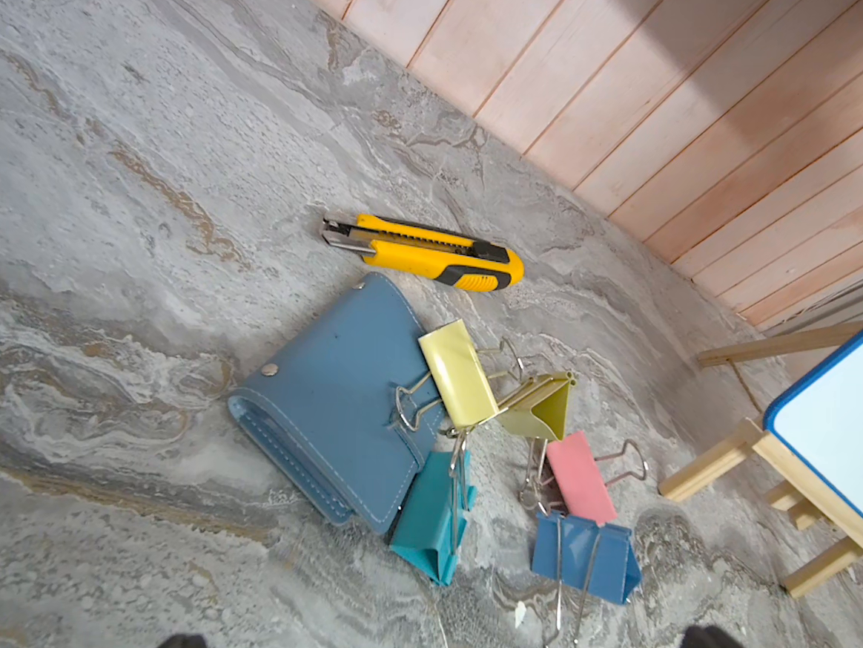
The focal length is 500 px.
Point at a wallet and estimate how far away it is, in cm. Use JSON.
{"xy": [316, 404], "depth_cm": 20.0}
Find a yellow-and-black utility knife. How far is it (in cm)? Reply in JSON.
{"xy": [424, 250], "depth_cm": 29.2}
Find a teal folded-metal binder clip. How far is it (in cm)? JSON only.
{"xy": [424, 537], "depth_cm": 21.1}
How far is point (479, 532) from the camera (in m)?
0.255
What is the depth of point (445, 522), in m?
0.214
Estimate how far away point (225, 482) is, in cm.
18.9
